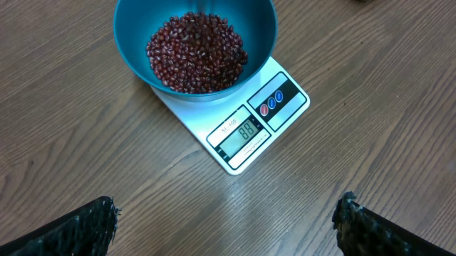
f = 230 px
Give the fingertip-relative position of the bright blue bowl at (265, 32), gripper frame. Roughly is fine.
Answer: Right: 42 mm; up: 55 mm; forward: 213 mm.
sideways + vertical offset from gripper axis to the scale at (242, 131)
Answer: Right: 18 mm; down: 62 mm.
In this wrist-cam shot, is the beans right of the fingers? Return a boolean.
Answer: False
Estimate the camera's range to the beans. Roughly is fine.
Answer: 283 mm.
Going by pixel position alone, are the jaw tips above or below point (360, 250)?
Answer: Above.
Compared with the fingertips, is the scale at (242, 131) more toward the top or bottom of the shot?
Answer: Top.
